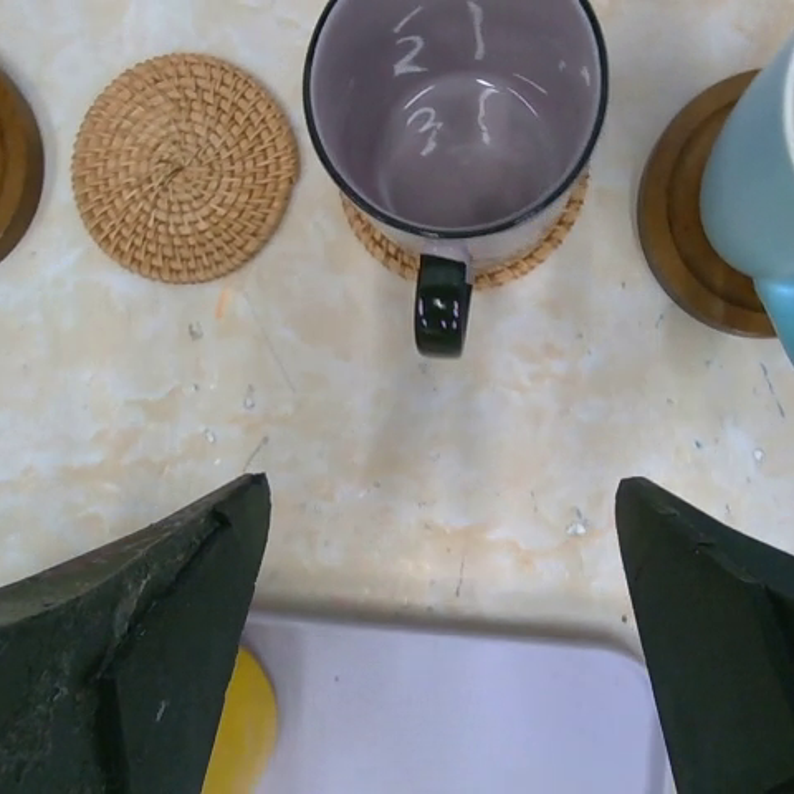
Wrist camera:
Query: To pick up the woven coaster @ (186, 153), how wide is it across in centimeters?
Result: Somewhere near 9.8 cm.
